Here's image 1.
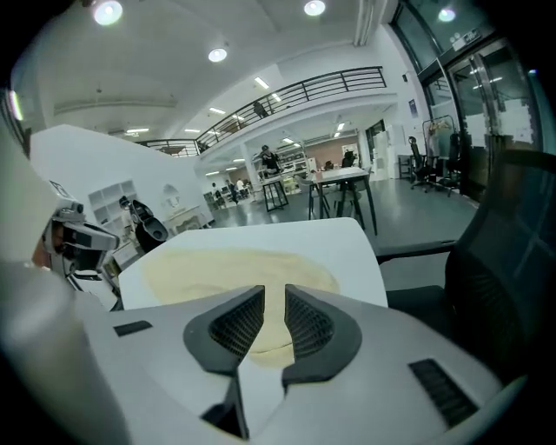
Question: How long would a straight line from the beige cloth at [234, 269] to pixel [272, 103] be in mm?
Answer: About 5378 mm.

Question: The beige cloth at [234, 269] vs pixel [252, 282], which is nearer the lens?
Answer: Pixel [252, 282].

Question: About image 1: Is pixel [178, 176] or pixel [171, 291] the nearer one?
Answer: Pixel [171, 291].

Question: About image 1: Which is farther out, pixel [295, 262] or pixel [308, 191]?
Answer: Pixel [308, 191].

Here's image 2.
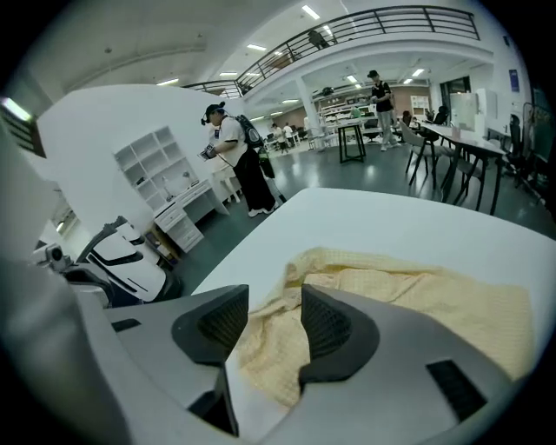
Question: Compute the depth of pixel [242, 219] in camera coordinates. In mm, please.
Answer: About 2074 mm.

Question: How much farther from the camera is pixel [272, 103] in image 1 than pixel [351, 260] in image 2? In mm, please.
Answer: 3519 mm.

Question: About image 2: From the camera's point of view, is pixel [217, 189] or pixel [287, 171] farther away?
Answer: Pixel [287, 171].

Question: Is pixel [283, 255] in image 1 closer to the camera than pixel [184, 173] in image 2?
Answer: Yes.

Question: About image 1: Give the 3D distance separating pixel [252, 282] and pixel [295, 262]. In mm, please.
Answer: About 108 mm.

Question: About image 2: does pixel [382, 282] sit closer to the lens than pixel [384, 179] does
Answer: Yes.

